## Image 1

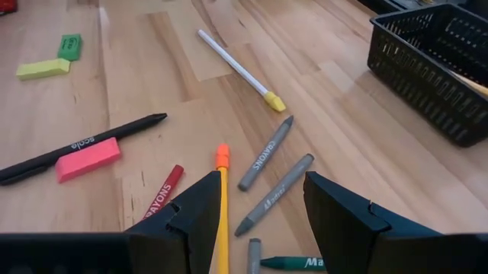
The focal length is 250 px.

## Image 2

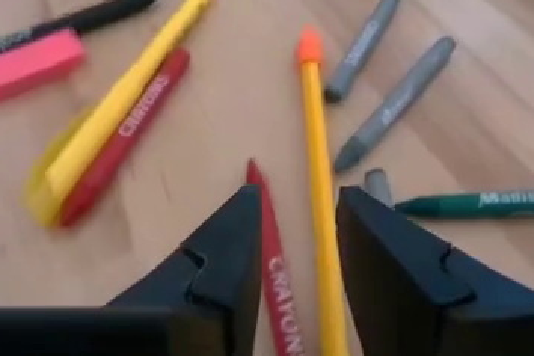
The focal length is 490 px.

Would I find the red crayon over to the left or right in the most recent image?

left

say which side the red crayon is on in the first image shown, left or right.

left

